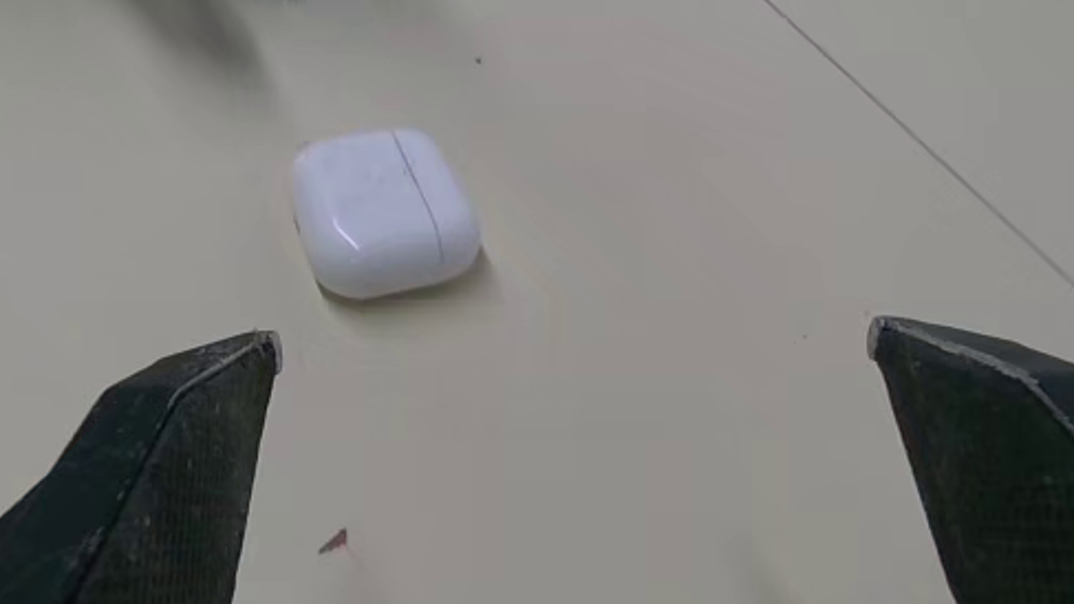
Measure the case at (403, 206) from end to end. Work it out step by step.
True size ≈ 4.5 cm
Opposite edges: (298, 233), (463, 192)
Size in pixels = sqrt((463 - 298)^2 + (233 - 192)^2) = 170 px
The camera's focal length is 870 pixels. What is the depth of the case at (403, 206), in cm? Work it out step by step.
Depth = focal length * true size / size in pixels = 870 * 4.5 / 170 = 23.0 cm
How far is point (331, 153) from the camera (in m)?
0.23
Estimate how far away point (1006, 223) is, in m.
0.30
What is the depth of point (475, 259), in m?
0.23
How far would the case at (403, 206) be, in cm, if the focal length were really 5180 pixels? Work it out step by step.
Depth = focal length * true size / size in pixels = 5180 * 4.5 / 170 = 137.1 cm
